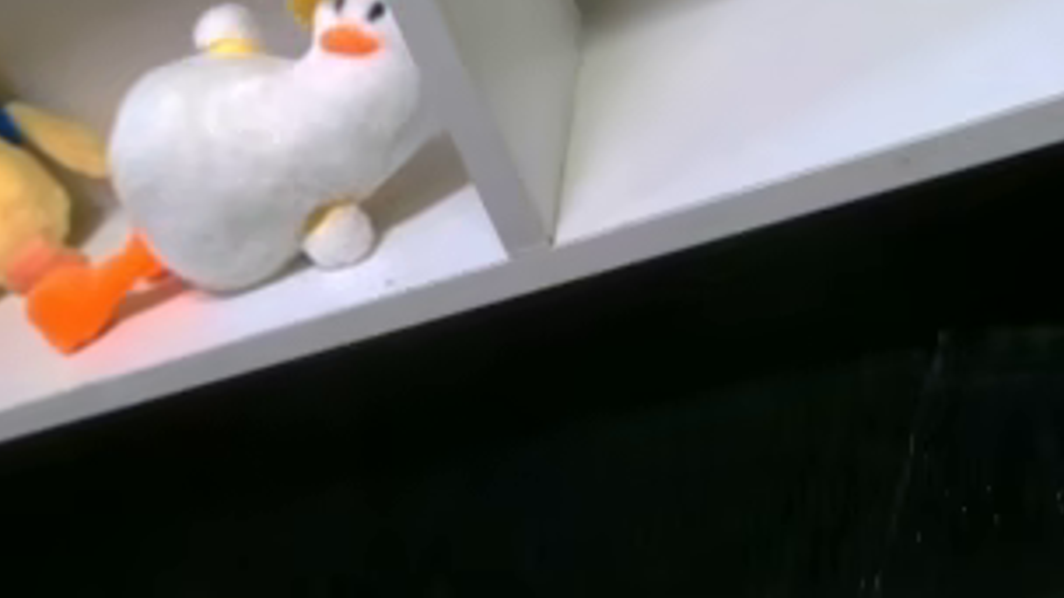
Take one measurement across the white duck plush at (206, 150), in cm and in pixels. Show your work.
True span ≈ 7.5 cm
Opposite edges: (168, 63), (262, 278)
Span in the image = √((262 - 168)² + (278 - 63)²) = 235 px
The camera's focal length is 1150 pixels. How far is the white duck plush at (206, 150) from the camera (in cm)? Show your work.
Distance = focal length × true span / span in the image = 1150 × 7.5 / 235 = 36.7 cm
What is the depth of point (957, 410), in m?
0.321
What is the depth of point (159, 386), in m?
0.368
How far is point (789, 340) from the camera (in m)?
0.376
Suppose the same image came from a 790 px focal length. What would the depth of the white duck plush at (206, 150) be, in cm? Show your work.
Distance = focal length × true span / span in the image = 790 × 7.5 / 235 = 25.2 cm
